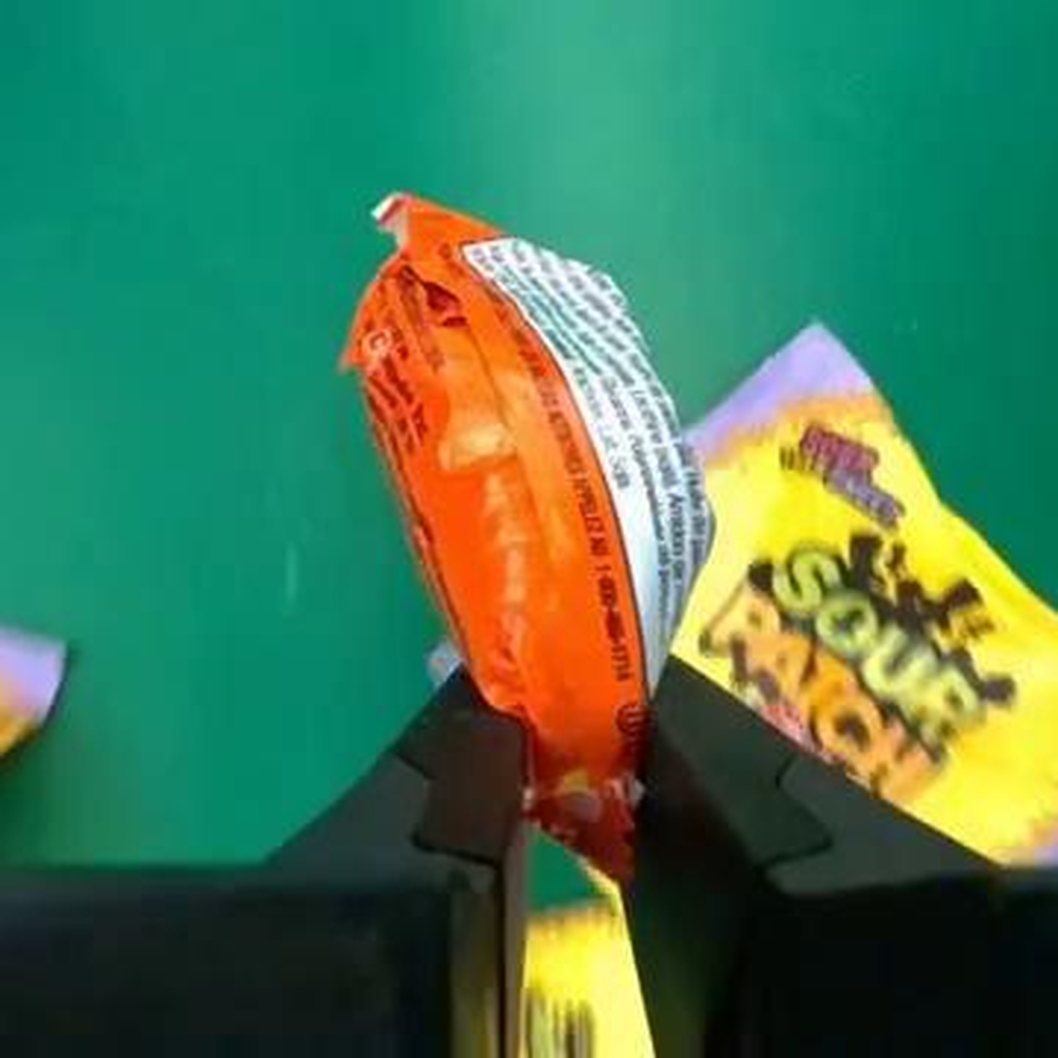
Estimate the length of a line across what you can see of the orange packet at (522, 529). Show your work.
Actual size ≈ 2.8 cm
Endpoints: (424, 570), (696, 459)
Size in pixels = √((696 − 424)² + (570 − 459)²) = 294 px
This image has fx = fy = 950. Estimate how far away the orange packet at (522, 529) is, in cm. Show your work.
Depth = focal length × actual size ÷ size in pixels = 950 × 2.8 ÷ 294 = 9.0 cm
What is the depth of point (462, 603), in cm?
8.6
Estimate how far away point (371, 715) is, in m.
0.148
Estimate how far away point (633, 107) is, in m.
0.157
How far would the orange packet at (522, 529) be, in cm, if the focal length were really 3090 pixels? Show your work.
Depth = focal length × actual size ÷ size in pixels = 3090 × 2.8 ÷ 294 = 29.4 cm
